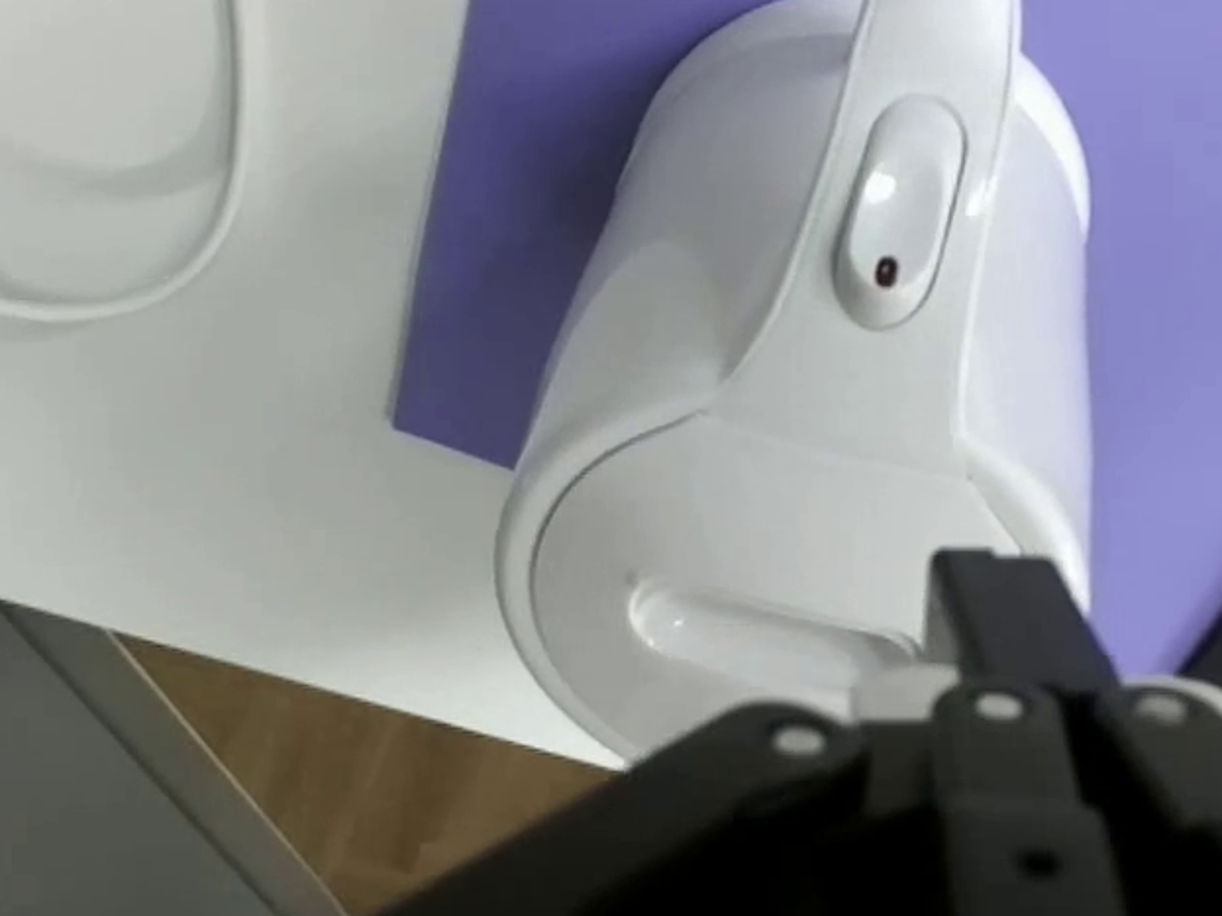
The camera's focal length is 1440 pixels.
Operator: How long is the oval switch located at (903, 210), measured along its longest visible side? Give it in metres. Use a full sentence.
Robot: The overall length of the oval switch located at (903, 210) works out to 0.040m.
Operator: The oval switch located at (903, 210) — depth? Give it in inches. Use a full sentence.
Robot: The distance from the camera to the oval switch located at (903, 210) is 9.6in.
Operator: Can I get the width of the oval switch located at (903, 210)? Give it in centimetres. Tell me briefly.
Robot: Edge to edge, the oval switch located at (903, 210) spans 1.7cm.
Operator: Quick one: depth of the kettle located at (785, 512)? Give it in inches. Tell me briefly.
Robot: The depth of the kettle located at (785, 512) is 10.7in.
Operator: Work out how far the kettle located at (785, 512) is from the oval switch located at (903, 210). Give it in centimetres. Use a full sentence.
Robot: The oval switch located at (903, 210) lies at a distance from the kettle located at (785, 512) of about 6.3cm.
